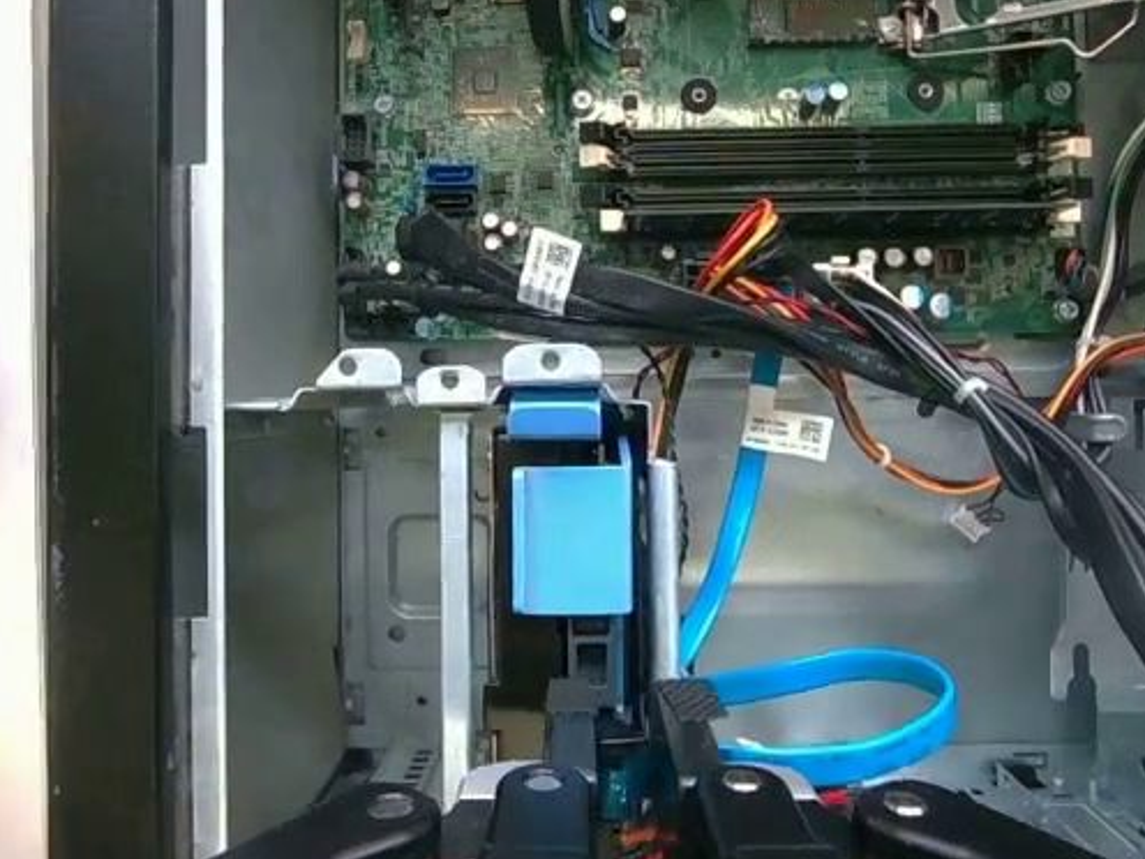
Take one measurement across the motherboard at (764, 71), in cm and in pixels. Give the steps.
Physical size ≈ 24.2 cm
Edges: (345, 71), (1074, 71)
Size in the image = 1074 - 345 = 729 px
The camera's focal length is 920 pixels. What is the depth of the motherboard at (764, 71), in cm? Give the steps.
Depth = focal length · physical size / size in the image = 920 · 24.2 / 729 = 30.5 cm
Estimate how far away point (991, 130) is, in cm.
29.4
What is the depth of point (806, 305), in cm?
24.7
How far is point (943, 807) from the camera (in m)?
0.11
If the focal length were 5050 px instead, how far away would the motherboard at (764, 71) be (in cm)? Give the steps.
Depth = focal length · physical size / size in the image = 5050 · 24.2 / 729 = 167.6 cm
